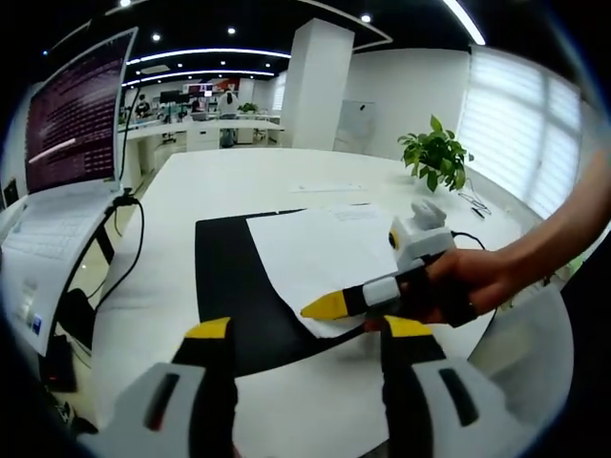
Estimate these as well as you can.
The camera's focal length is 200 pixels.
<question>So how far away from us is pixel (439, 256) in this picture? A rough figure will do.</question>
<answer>Pixel (439, 256) sits about 19 centimetres away.</answer>
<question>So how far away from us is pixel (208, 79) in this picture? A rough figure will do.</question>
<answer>Pixel (208, 79) sits about 522 centimetres away.</answer>
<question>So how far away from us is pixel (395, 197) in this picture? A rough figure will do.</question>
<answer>Pixel (395, 197) sits about 70 centimetres away.</answer>
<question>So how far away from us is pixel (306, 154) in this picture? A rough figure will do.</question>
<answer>Pixel (306, 154) sits about 104 centimetres away.</answer>
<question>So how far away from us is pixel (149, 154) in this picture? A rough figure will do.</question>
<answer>Pixel (149, 154) sits about 233 centimetres away.</answer>
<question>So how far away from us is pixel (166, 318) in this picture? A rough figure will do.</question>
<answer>Pixel (166, 318) sits about 20 centimetres away.</answer>
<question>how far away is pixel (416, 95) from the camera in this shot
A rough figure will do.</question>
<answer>Looks like 211 centimetres.</answer>
